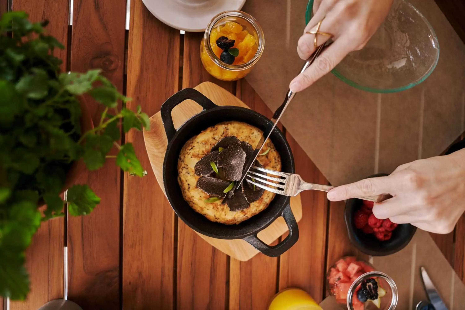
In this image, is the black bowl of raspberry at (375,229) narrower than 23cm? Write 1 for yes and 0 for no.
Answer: 1
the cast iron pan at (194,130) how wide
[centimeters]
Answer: Looks like 15.7cm.
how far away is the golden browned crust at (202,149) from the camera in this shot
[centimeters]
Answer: Roughly 51.9cm from the viewpoint.
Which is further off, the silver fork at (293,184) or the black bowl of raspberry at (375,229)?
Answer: Looks like the black bowl of raspberry.
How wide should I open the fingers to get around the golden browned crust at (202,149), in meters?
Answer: Around 0.123m across.
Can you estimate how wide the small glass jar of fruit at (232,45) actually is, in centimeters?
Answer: Maybe 7.3cm.
